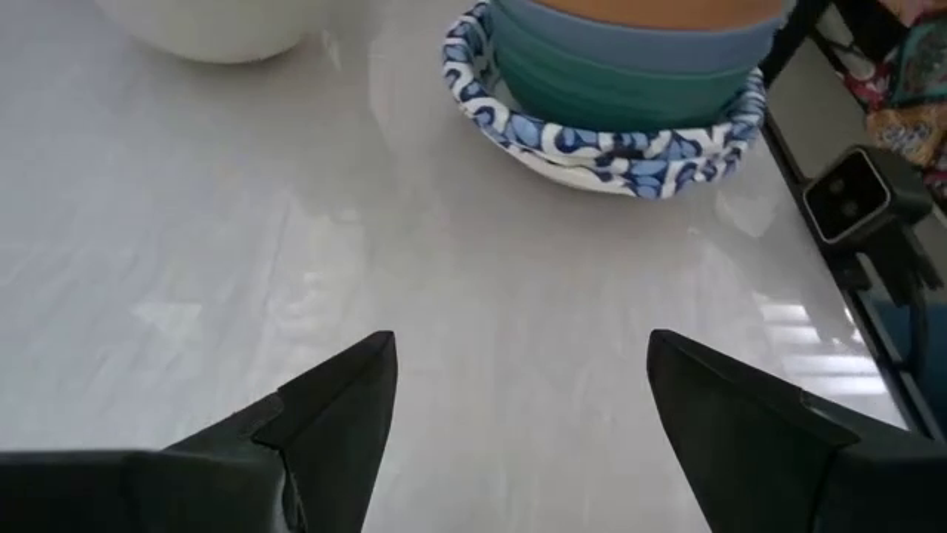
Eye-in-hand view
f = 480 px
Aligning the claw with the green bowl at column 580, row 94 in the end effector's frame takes 4 centimetres to the right and 6 centimetres up.
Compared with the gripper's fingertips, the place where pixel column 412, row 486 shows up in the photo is lower.
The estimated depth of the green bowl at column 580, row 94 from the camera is 23 centimetres.
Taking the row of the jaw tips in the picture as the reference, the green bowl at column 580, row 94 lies above it.
